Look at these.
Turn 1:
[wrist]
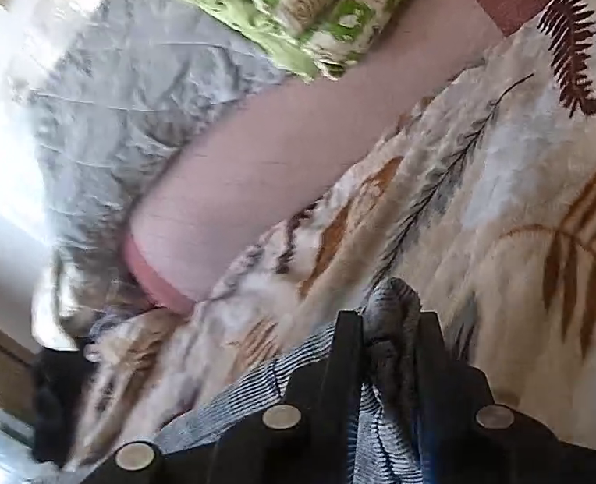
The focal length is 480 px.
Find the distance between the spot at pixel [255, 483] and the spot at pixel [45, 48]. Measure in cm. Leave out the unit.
104.6
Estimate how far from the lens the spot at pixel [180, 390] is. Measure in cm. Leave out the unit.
60.9
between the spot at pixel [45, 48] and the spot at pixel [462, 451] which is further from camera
spot at pixel [45, 48]
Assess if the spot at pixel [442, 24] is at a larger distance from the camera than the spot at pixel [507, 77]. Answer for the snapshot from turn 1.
Yes.
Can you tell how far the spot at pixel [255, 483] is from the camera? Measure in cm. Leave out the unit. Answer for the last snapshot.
6.7
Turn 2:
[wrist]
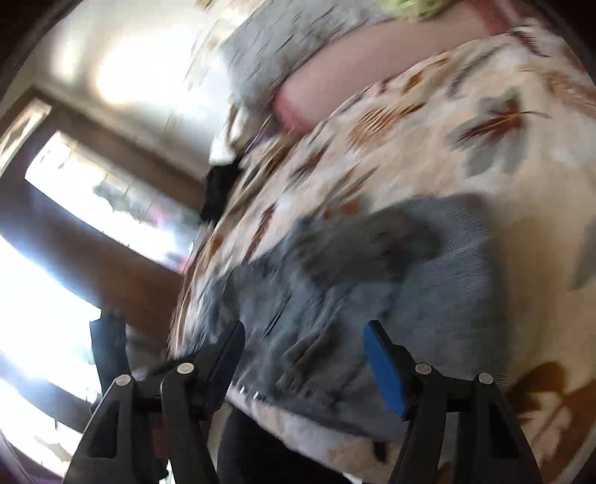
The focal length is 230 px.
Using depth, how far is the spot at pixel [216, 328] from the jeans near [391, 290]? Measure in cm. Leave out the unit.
25.6
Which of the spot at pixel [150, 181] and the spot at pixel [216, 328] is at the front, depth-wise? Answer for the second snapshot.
spot at pixel [216, 328]
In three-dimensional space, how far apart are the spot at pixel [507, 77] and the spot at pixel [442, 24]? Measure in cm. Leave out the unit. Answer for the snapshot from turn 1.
11.8
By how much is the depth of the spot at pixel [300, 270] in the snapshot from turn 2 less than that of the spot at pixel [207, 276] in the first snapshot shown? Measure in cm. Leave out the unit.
49.3
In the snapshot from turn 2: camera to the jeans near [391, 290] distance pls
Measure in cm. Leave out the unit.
16.9
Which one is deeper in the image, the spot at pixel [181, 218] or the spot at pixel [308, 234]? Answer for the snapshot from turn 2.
spot at pixel [181, 218]
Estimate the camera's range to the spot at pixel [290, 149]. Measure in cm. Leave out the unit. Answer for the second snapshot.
63.5
